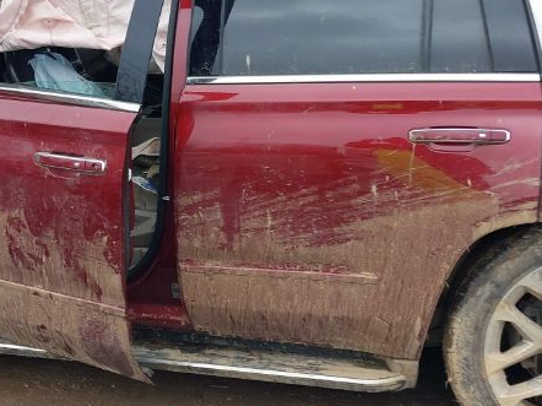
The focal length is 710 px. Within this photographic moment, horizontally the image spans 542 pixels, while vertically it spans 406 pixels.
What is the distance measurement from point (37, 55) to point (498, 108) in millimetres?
1866

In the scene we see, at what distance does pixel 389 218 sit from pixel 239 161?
20.6 inches

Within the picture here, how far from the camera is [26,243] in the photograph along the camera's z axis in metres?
2.53

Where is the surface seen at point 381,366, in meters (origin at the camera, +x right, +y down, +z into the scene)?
(0.39, 0.58, 2.62)

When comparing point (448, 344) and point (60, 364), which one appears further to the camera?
point (60, 364)

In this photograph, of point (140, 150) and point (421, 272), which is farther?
point (140, 150)

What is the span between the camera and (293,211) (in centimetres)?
240

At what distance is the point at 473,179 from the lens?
7.50 ft

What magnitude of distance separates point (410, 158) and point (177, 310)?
41.5 inches

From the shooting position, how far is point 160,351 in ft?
8.75

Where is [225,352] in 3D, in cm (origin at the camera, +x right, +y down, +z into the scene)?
(-18, 56, 267)

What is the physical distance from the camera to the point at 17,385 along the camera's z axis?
2992mm

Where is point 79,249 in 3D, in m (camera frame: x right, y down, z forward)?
(-0.68, 0.17, 2.46)

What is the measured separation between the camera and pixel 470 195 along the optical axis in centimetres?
230

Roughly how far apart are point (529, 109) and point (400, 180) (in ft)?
1.43

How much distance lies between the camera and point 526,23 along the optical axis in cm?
232

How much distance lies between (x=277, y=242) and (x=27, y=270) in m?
0.94

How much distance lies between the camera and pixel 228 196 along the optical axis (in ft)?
7.93

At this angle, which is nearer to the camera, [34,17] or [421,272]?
[421,272]

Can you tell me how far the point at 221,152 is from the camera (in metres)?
2.38

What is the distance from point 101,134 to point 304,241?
2.56 feet
